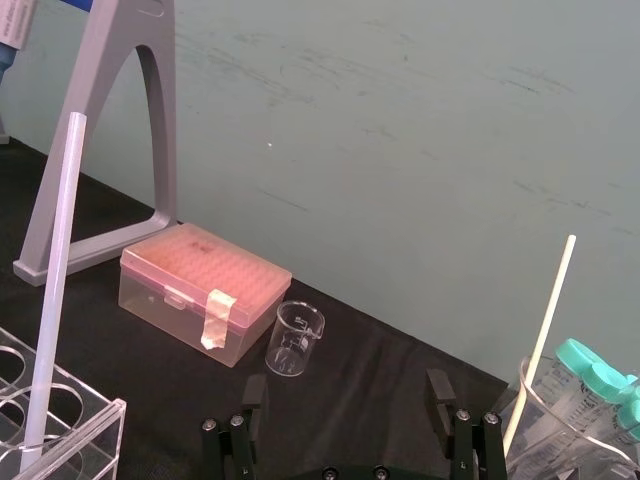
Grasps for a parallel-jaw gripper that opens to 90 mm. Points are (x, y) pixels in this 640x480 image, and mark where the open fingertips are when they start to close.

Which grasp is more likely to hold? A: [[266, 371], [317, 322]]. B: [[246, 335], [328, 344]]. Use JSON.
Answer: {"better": "A", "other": "blocked"}

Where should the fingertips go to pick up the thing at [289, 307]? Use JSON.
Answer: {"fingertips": [[286, 376], [324, 334]]}

